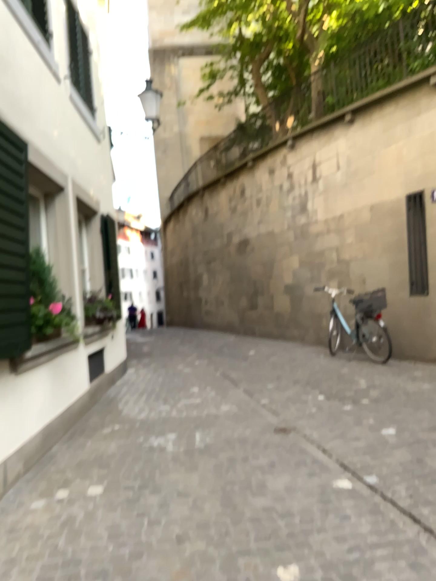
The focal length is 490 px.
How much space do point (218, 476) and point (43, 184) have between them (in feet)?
10.2

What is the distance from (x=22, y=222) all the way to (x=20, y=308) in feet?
1.81

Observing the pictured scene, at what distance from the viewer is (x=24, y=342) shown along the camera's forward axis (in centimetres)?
319

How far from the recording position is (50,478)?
10.5 ft

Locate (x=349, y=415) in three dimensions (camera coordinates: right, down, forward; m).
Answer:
(1.08, 1.06, 3.98)

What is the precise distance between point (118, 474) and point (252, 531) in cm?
108

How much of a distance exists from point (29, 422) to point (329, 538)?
2173 millimetres

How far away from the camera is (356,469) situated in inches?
126

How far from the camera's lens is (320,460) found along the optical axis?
3.43m

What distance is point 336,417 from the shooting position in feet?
13.4

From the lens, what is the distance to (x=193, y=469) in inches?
129

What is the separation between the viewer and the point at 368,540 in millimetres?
2393

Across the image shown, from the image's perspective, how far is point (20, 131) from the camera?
3402 mm

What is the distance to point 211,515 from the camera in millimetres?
2652

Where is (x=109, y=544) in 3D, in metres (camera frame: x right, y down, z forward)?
(-0.52, 1.26, 2.38)

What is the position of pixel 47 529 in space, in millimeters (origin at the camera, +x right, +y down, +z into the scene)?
(-894, 1293, 2598)
